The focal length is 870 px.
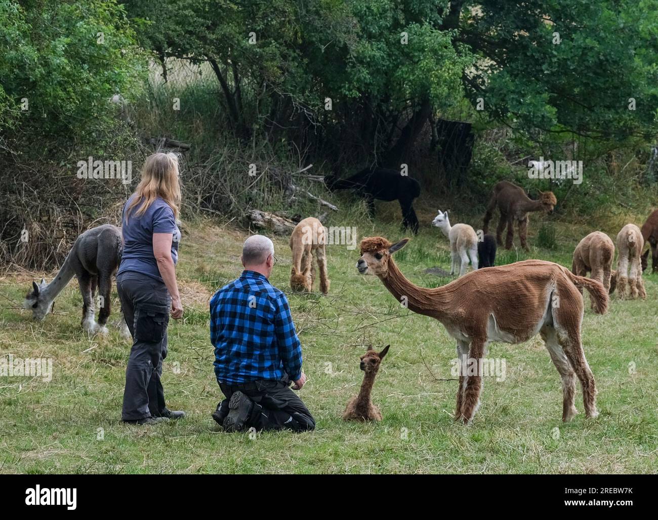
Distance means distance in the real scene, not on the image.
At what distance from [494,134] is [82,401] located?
20056 mm

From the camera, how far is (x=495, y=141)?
26.0 m

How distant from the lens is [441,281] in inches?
593

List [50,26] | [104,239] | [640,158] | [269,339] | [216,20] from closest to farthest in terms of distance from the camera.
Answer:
[269,339] < [104,239] < [50,26] < [216,20] < [640,158]

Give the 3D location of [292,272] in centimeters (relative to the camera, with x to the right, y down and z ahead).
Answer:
(-55, 19, 1311)

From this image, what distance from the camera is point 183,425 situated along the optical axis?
712 centimetres

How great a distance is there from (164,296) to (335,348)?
4116 mm

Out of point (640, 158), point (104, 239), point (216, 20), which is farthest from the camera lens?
point (640, 158)

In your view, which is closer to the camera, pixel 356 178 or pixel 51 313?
pixel 51 313

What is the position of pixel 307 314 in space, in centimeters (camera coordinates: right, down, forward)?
(-30, 76, 1212)

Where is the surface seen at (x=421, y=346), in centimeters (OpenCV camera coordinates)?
(116, 108, 1093)

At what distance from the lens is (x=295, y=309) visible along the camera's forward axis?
1232cm

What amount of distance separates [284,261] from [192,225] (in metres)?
2.55

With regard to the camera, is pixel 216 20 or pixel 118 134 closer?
pixel 118 134

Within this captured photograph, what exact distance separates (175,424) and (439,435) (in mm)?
2126

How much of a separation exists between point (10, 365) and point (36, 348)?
617 millimetres

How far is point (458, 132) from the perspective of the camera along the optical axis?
24109mm

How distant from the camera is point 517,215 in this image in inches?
782

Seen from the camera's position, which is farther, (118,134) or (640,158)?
(640,158)

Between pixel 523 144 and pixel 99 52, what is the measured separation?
1269 centimetres

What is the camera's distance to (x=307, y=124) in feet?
71.4

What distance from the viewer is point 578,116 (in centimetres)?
2031

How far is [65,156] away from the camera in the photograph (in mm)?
13648
